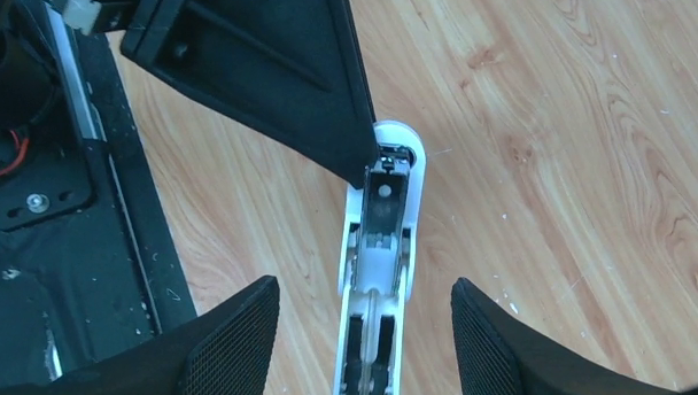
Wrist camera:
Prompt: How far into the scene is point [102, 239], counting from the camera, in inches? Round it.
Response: About 14 in.

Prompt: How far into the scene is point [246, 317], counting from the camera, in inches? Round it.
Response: About 4 in.

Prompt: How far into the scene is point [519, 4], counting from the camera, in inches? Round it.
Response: About 17 in.

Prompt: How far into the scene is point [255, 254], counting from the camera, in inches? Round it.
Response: About 14 in.

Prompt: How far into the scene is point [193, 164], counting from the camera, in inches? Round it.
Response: About 15 in.

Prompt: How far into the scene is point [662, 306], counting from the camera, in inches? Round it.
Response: About 14 in.

